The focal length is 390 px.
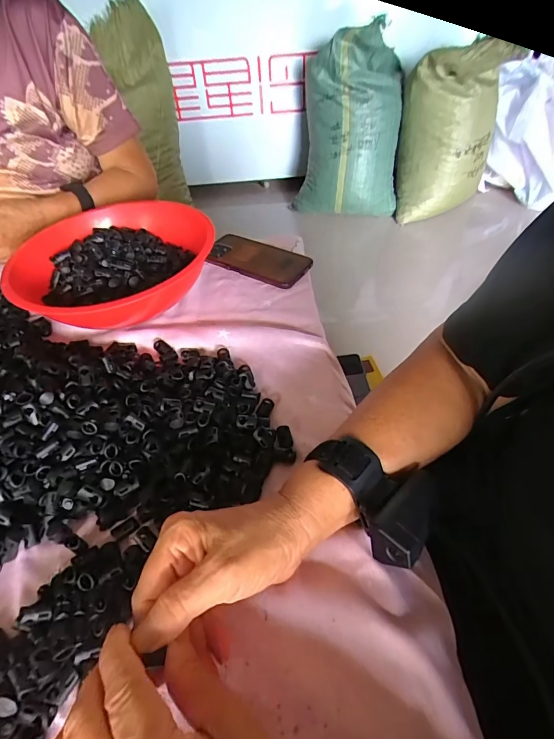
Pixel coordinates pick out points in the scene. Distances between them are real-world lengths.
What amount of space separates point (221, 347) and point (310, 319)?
11.5cm

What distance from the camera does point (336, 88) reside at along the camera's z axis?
1.430 meters

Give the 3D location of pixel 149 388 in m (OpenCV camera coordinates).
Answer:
(-0.126, 0.019, 0.383)

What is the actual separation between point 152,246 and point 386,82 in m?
1.491

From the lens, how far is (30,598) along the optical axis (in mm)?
286

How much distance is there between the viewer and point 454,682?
25.6 centimetres

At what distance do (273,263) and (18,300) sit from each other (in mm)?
315

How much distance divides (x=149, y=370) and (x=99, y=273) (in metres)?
0.163

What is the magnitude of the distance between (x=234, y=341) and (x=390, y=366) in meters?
1.923

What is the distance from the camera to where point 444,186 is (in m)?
1.546

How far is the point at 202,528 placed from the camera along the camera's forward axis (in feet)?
0.790

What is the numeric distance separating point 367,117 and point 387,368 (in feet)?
4.126

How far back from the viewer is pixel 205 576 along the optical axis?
0.216m

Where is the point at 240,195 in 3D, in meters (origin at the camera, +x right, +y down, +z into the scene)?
(-0.174, -0.834, 1.845)

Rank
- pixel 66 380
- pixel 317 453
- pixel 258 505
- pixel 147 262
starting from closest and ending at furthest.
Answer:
pixel 258 505 < pixel 317 453 < pixel 66 380 < pixel 147 262

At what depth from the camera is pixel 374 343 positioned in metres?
2.201

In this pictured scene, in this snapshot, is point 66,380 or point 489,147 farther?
point 489,147

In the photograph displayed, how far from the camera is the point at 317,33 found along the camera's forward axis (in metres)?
1.553

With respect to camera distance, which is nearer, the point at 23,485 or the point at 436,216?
the point at 23,485

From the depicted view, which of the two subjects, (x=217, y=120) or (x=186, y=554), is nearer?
(x=186, y=554)

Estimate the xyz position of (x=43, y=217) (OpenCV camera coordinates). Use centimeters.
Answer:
(-36.0, -23.5, 59.6)

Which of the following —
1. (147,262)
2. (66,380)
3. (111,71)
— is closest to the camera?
(66,380)

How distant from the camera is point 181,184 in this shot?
167.2cm
